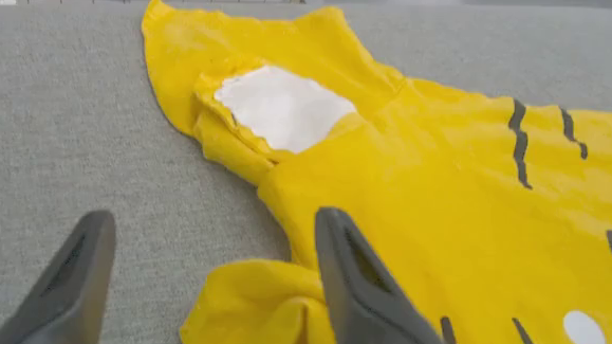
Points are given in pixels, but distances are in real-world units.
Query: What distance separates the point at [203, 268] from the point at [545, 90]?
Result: 0.266 meters.
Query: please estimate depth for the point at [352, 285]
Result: 0.087 meters.
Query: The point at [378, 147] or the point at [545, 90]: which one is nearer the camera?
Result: The point at [378, 147].
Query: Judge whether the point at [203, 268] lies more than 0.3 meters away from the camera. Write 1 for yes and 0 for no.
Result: 0
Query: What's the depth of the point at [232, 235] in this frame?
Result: 0.196 meters.
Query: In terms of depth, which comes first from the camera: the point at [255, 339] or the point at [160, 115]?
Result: The point at [255, 339].
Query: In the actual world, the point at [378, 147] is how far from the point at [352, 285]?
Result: 0.151 meters.
